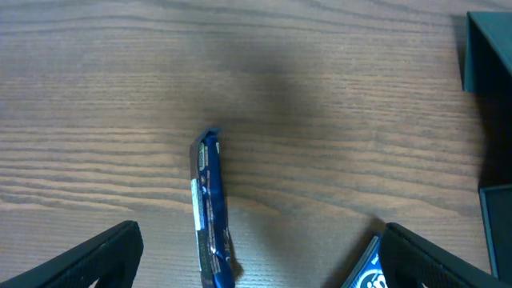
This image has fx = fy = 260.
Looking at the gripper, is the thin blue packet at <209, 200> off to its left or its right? left
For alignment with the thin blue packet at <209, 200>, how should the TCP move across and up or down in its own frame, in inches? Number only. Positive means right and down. -1.5, 2.5
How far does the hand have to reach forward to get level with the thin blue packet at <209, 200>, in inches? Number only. 4.0
